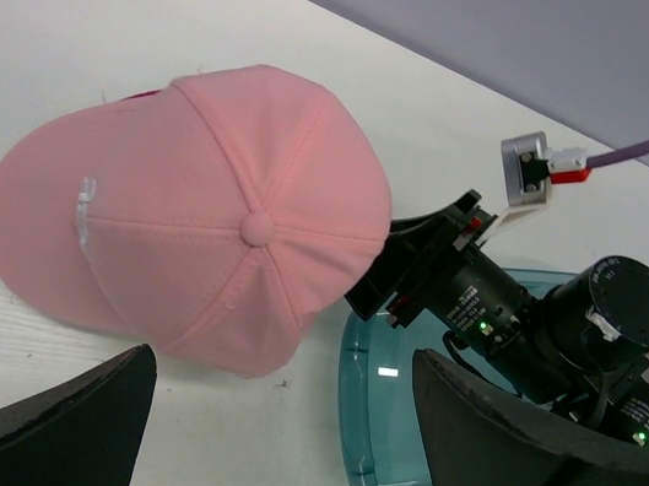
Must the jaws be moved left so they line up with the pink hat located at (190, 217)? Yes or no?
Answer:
yes
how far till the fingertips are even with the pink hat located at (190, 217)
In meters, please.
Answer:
0.080
